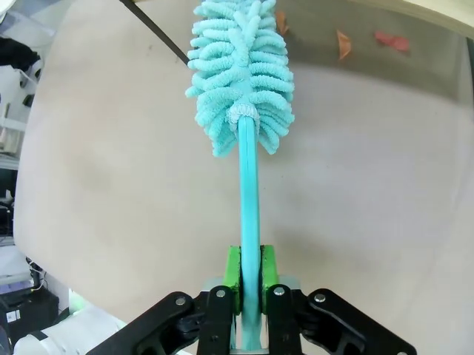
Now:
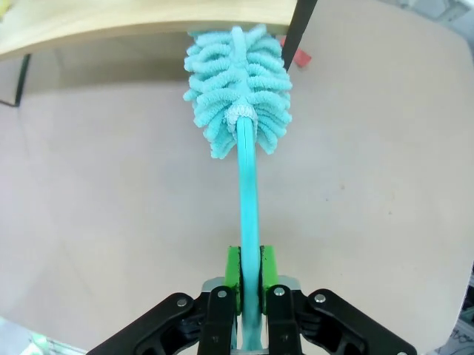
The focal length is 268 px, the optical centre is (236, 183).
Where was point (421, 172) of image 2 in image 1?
out of view
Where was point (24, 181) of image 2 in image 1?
[193, 156]
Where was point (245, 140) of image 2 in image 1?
moved
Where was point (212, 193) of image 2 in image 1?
[429, 204]
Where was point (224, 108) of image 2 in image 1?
moved
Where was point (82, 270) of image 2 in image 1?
hidden
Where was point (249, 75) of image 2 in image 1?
moved
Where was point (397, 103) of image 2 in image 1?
out of view
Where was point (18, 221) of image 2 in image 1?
[171, 202]
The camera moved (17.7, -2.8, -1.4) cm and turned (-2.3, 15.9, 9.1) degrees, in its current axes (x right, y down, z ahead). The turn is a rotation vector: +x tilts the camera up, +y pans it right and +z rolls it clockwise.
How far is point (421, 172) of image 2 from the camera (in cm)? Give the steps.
In image 1: out of view, so can't triangulate
Estimated depth ~ 32.5 cm
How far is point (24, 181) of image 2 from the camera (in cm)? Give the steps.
In image 1: (193, 156)
Lens distortion: too large to triangulate
Estimated depth ~ 32.1 cm
